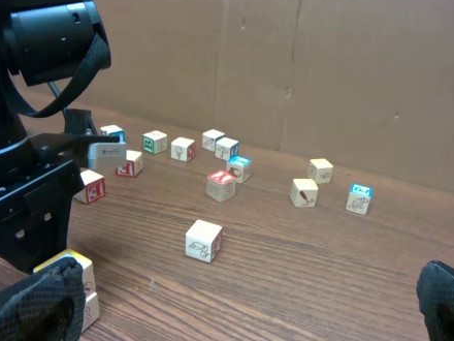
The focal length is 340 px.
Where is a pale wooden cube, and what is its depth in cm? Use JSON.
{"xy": [205, 233], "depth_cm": 35.8}
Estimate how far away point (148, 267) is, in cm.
34.6
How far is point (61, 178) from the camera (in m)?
0.239
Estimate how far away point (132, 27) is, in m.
0.695
